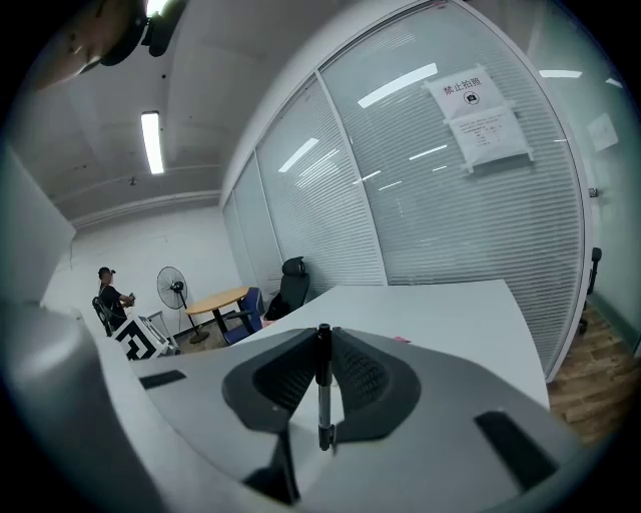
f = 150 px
i need the depth for the point at <453, 335>
A rough figure will do.
Answer:
I'd estimate 0.3 m.
The point at <214, 329> is it farther from camera than the point at <323, 218>?
Answer:
yes
How long would a straight line from the point at <272, 297> to the point at <453, 335> be? A rough figure will do.
Answer:
They're about 2.1 m apart.
please estimate depth for the point at <199, 250>
A rough figure will do.
Answer:
Its depth is about 2.7 m.
